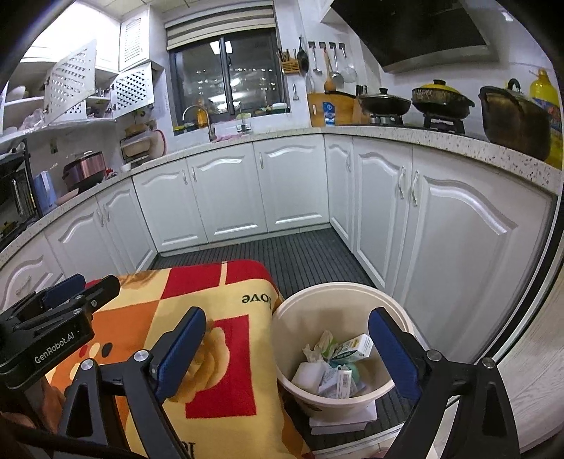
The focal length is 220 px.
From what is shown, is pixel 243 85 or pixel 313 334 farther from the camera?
pixel 243 85

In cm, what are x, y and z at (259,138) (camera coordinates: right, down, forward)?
(-15.1, -71.1, 124.3)

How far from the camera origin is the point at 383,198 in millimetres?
764

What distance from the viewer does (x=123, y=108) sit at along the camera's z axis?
3.584 feet

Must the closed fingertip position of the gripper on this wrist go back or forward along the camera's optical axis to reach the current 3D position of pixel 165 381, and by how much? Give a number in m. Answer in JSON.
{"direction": "back", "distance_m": 0.064}

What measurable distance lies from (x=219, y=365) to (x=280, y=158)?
1327mm

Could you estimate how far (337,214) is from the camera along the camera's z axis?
1390 mm

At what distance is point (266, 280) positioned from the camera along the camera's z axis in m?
0.40

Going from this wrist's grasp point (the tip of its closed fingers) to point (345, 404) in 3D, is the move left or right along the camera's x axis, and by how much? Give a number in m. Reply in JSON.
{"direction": "right", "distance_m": 0.084}

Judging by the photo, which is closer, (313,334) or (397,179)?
(313,334)

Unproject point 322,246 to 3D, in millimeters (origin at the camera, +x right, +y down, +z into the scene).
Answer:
(254, -30, 1437)

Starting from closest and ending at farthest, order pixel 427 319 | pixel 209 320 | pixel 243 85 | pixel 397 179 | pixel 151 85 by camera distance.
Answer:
pixel 209 320 < pixel 427 319 < pixel 397 179 < pixel 151 85 < pixel 243 85

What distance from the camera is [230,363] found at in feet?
0.82

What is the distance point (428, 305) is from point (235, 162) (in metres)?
1.31

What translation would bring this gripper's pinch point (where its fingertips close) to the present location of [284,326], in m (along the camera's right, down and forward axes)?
(0.000, 0.117, 0.292)

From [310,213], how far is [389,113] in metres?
0.90

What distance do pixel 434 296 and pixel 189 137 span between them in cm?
205.5

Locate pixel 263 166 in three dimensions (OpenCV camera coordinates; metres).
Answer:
(-0.132, -0.556, 1.353)

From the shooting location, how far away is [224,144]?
1.23 m

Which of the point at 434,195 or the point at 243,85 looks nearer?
the point at 434,195

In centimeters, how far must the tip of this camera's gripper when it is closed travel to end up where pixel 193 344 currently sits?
5.8

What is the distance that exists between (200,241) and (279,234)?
61.1 centimetres

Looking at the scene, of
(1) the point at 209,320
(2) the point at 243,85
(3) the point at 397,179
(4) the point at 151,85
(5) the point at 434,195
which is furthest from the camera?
(2) the point at 243,85

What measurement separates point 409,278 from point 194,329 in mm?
755

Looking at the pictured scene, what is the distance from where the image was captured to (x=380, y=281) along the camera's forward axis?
91.3cm

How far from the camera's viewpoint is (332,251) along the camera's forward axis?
1.37 metres

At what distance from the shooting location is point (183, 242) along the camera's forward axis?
1554 millimetres
